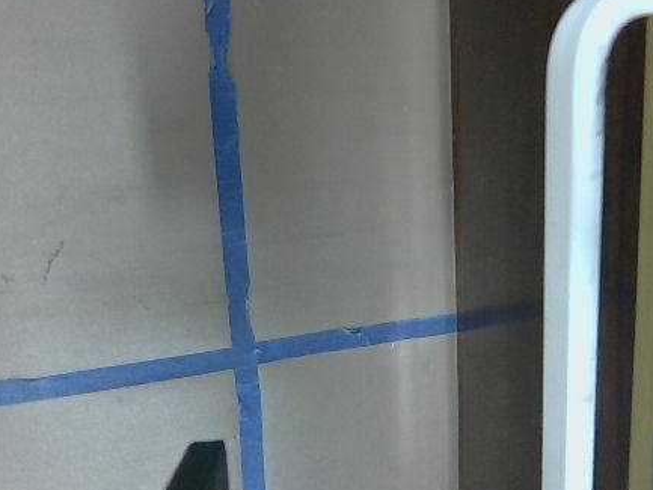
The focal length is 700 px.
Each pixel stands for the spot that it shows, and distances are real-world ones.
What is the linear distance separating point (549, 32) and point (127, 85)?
0.159 m

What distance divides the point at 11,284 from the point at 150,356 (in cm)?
6.1

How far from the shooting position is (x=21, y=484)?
0.307 metres

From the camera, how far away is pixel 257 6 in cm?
27.3

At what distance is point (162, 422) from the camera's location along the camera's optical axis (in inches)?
12.30

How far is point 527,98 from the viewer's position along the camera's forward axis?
0.226 meters

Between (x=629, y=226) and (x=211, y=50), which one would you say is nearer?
(x=629, y=226)

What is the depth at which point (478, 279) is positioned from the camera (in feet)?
0.955

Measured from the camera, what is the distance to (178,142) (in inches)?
11.08

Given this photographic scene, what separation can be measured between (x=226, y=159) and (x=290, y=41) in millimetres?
54

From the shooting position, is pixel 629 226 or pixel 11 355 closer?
pixel 629 226

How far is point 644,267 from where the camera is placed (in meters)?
0.168

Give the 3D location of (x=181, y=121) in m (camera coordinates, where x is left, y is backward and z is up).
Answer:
(0.057, -0.280, 0.049)

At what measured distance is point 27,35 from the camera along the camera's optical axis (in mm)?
261

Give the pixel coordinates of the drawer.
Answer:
(513, 139)

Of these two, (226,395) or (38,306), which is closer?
(38,306)

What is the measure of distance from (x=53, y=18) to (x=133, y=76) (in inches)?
1.33

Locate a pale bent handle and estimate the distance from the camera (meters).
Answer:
[573,291], 0.152 meters

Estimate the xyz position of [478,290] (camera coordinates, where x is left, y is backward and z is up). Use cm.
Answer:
(-6.4, -29.2, -1.9)
